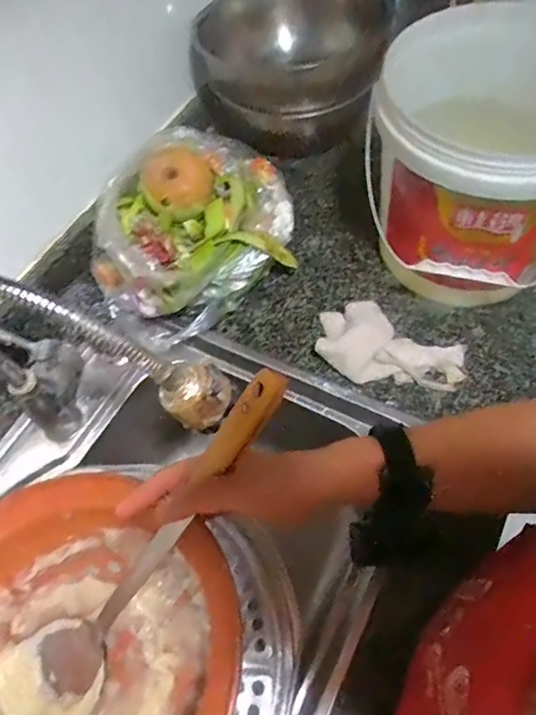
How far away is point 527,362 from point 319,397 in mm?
237

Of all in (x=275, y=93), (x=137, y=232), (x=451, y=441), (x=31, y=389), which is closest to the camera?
(x=451, y=441)

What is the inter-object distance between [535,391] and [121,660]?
19.01 inches

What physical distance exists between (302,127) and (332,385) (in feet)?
1.208

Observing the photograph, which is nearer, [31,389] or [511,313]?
[31,389]

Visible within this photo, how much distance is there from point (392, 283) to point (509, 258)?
14.8 cm

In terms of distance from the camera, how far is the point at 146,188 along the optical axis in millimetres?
620

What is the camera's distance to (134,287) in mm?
585

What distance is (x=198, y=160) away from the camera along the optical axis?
2.007 feet

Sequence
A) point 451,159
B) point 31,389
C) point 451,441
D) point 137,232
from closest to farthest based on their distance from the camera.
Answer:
point 451,441 < point 451,159 < point 31,389 < point 137,232

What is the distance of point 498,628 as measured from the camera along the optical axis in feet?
0.927

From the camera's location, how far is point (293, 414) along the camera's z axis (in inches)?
23.27

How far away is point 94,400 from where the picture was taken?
605 millimetres

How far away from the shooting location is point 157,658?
43.3 centimetres

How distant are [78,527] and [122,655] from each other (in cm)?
11.5

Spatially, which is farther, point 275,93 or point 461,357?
point 275,93

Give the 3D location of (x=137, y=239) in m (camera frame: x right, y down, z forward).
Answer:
(-0.148, -0.134, 0.617)

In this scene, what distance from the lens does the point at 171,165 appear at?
60.0 centimetres

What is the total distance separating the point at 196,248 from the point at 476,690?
50.3cm

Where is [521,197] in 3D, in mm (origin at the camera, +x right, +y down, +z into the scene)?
(218, -136, 441)

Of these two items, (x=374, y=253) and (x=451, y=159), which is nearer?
(x=451, y=159)

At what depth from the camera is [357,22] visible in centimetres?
71.3

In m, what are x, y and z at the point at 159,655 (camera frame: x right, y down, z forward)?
(-0.091, 0.250, 0.434)
